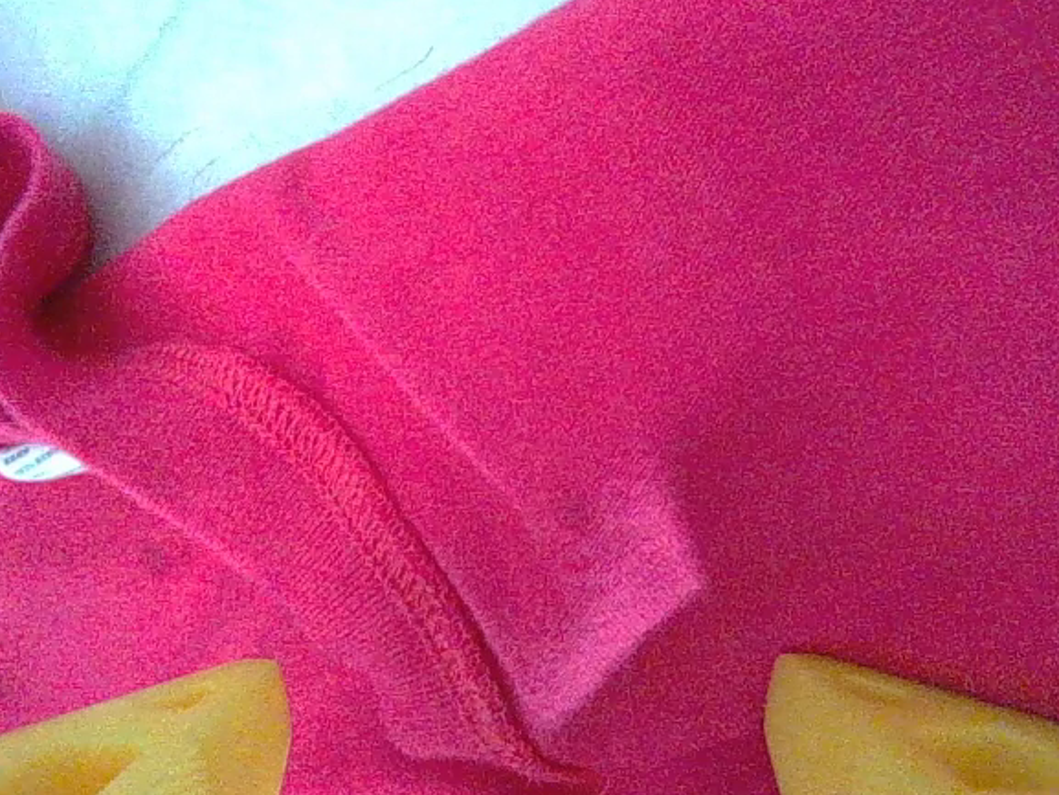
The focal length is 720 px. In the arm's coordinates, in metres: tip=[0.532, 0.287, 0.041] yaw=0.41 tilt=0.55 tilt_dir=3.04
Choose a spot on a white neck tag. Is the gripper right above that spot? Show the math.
White neck tag: at (39, 463)
Where the gripper would land: (552, 664)
Error right in the image ≈ -0.098 m
Error up in the image ≈ 0.021 m
Image right, in the arm's axes = (cos(yaw), sin(yaw)) = (cos(0.41), sin(0.41)) = (0.917, 0.399)
Image up, in the arm's axes = (-sin(yaw), cos(yaw)) = (-0.399, 0.917)
Move = error right * image right + error up * image up = -0.098 * (0.917, 0.399) + 0.021 * (-0.399, 0.917) = (-0.098, -0.020) m
New position = tip + move = (0.532, 0.287) + (-0.098, -0.020) = (0.434, 0.267) m
Length of the move = sqrt((-0.098)^2 + (-0.020)^2) = 0.100 m
Lined up (within 0.02 m)? 0.100 >= 0.02, so no
